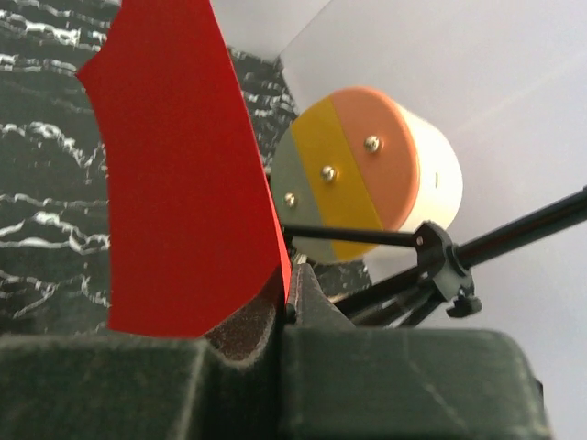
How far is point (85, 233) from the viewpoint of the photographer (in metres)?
0.415

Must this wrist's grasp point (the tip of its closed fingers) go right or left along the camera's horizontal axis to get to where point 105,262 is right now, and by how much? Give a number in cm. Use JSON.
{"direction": "left", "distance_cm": 19.1}

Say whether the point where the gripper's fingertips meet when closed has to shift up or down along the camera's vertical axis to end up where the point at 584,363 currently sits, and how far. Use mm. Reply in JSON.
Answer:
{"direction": "down", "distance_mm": 195}

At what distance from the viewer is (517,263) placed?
24.38 inches

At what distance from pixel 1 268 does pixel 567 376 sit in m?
0.733

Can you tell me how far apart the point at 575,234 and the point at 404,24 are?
46.7cm

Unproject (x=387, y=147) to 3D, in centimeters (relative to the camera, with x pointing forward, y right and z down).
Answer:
(48.9, 11.7, -9.0)

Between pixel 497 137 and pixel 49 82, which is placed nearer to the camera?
pixel 49 82

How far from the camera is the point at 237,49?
79.4 centimetres

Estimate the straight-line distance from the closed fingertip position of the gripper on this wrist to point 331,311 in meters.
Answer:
0.055

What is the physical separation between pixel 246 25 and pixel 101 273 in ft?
1.929

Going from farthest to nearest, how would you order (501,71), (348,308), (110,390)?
(501,71), (348,308), (110,390)

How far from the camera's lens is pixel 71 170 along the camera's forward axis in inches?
17.13

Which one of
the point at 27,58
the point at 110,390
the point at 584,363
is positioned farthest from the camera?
the point at 584,363

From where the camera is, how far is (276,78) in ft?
2.774

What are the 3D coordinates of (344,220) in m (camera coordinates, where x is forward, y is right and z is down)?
(0.524, 0.068, 0.001)

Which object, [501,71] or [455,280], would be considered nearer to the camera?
[455,280]

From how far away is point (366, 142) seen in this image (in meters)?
0.494

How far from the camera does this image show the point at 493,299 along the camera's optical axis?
64.1cm

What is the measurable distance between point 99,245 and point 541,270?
61.7 cm

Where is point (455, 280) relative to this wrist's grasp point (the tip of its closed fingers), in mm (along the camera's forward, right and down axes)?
(130, 117, 25)

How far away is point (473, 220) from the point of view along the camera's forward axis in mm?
659

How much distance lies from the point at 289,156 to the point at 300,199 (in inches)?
2.76

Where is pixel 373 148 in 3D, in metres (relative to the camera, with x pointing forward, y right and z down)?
(0.490, 0.100, -0.088)

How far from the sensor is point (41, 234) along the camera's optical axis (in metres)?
0.385

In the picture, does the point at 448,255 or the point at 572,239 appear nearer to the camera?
the point at 448,255

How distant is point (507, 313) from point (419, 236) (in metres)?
0.434
